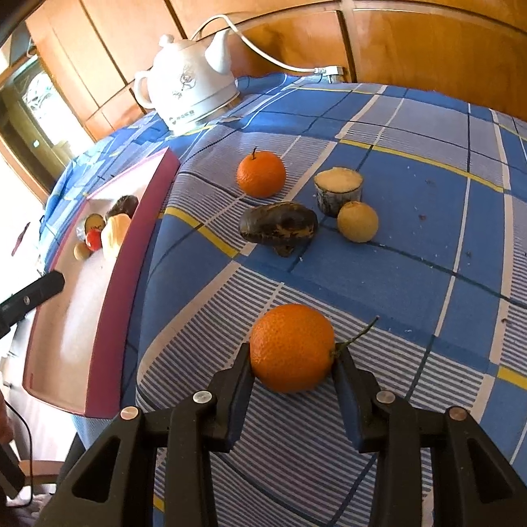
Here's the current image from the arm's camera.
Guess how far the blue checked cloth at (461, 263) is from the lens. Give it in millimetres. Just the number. 132
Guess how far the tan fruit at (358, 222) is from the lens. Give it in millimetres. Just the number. 142
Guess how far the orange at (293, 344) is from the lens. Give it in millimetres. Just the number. 97
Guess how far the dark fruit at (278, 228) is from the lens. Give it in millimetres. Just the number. 133
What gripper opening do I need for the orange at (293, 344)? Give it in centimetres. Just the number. 3.8
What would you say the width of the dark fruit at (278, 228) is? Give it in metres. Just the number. 0.028
